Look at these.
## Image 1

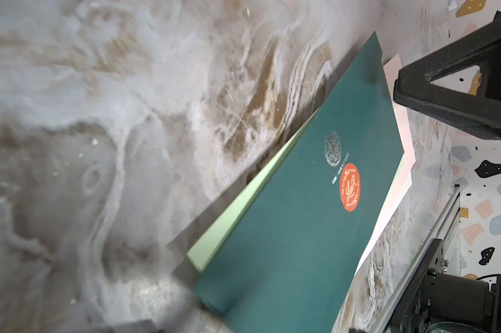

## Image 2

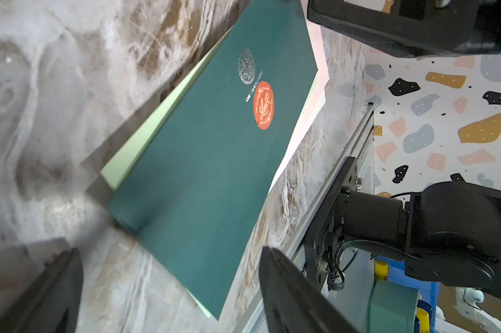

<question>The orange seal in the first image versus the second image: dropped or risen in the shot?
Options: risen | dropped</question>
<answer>dropped</answer>
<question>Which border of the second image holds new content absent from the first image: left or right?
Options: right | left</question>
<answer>right</answer>
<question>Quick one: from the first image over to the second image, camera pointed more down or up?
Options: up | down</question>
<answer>down</answer>
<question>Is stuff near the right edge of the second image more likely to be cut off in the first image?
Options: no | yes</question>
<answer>yes</answer>
